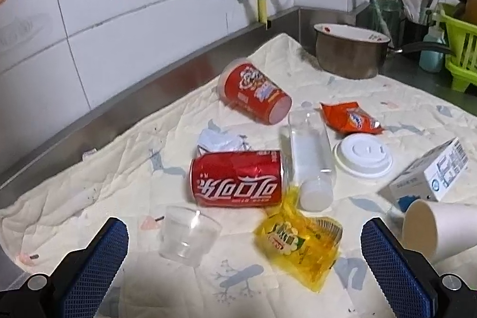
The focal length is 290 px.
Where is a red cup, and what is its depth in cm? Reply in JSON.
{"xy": [254, 91], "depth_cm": 47.4}
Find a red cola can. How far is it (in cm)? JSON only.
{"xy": [237, 183], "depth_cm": 32.1}
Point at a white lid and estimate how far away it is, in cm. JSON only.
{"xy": [365, 155], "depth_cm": 38.6}
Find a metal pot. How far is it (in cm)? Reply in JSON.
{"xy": [350, 51], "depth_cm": 57.8}
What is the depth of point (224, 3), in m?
0.531
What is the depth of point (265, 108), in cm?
46.7
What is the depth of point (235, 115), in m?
0.524
